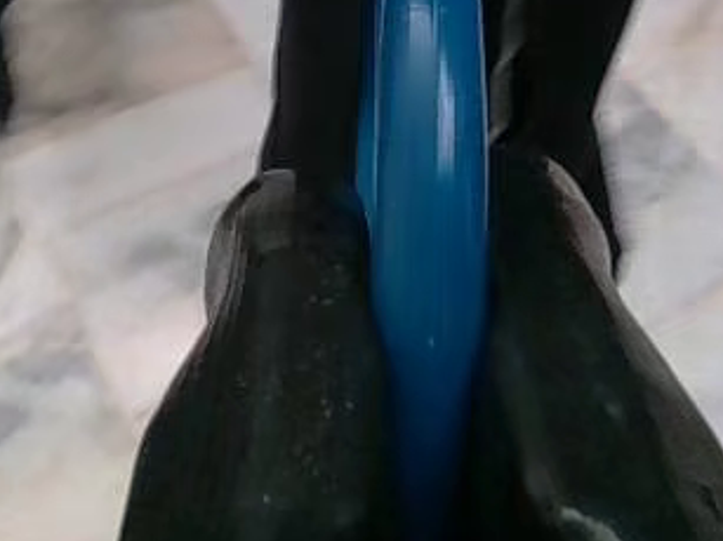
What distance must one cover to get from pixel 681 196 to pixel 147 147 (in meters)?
0.535

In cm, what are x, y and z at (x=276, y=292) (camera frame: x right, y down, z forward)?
(-0.6, 0.1, 6.8)

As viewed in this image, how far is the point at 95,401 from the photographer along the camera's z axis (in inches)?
35.07

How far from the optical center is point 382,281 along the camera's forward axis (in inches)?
2.74

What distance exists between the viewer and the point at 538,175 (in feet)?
0.275

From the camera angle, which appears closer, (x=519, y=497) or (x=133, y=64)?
(x=519, y=497)

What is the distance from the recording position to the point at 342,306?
68mm

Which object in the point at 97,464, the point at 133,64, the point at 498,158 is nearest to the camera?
the point at 498,158

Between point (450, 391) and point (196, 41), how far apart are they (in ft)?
3.347

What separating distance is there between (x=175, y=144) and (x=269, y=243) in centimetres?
93.9

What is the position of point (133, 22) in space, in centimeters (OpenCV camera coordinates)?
(-26.5, -28.8, 106.8)

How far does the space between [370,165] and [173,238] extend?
0.880 meters

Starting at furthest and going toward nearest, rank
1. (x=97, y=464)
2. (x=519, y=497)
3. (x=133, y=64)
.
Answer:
(x=133, y=64)
(x=97, y=464)
(x=519, y=497)

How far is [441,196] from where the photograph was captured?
0.226ft

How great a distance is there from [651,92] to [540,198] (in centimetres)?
90.6

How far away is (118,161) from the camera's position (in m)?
0.991

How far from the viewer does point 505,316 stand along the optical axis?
69mm

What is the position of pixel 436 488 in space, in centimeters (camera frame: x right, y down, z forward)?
(0.5, 1.5, 7.0)

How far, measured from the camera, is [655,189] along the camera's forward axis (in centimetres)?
88.9

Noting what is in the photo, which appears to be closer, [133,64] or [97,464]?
[97,464]

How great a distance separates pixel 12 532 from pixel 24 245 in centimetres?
28.2

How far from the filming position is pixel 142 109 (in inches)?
39.84

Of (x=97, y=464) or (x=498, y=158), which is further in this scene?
(x=97, y=464)
